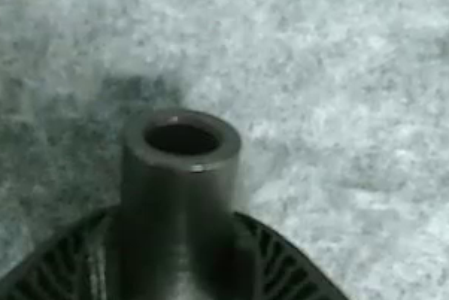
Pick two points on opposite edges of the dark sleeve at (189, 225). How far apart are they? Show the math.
Real size ≈ 2.1 cm
Edges: (108, 225), (237, 225)
Apparent size = 237 − 108 = 129 px
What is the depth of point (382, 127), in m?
0.122
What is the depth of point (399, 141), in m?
0.122
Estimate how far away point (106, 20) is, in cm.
12.0
